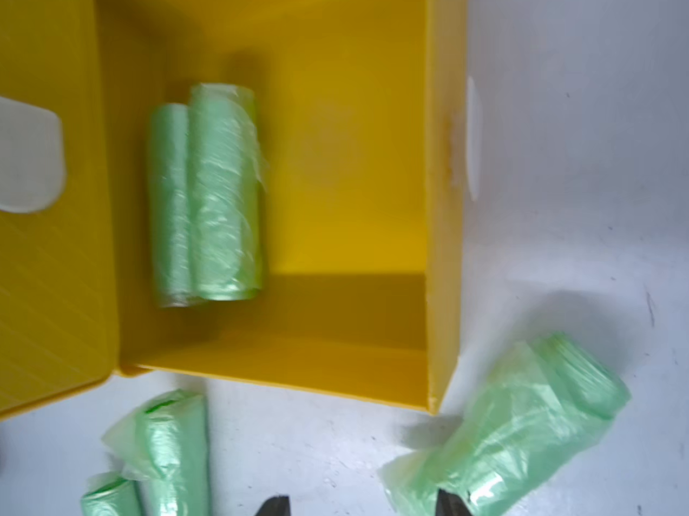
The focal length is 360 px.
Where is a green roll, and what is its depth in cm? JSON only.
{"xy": [224, 161], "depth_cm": 19.2}
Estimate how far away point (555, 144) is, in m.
0.163
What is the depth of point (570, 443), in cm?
14.3
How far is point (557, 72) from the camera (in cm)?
15.9
